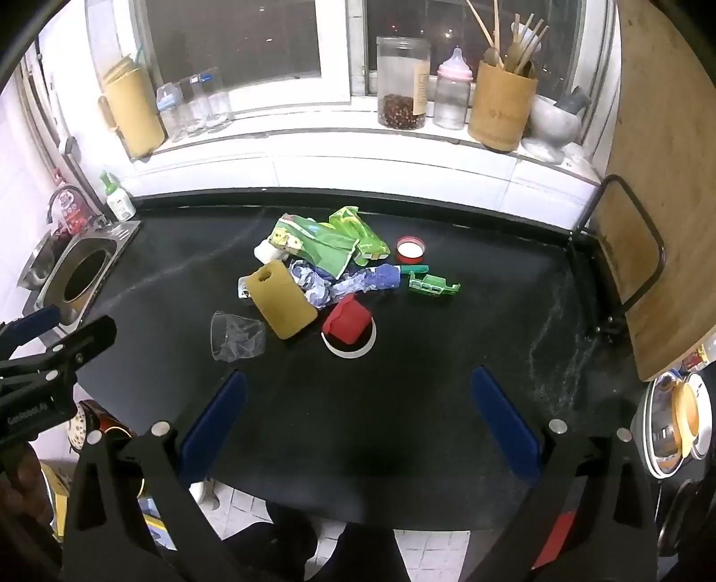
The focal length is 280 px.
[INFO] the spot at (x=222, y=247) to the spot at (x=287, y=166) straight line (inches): 8
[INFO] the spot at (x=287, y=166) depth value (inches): 19
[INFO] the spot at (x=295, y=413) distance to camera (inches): 13
